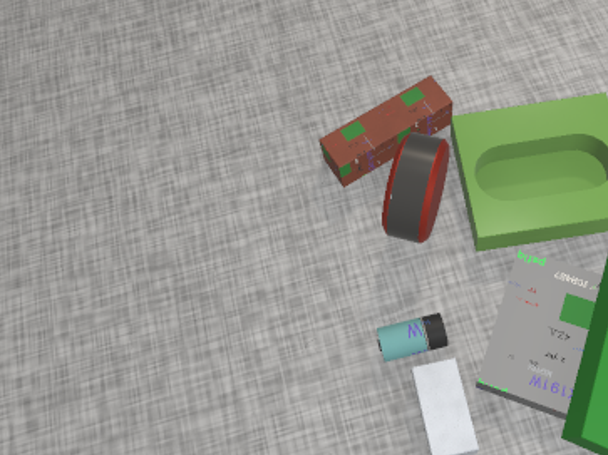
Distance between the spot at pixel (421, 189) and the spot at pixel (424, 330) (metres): 0.11 m
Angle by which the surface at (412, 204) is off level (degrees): 44 deg
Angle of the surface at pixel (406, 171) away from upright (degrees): 79 deg
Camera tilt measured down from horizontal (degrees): 65 deg
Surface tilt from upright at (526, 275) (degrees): 90 deg
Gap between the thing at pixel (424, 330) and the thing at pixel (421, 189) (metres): 0.06 m
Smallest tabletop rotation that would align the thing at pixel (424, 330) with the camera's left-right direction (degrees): 11 deg
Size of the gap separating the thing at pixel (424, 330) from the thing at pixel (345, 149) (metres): 0.13 m
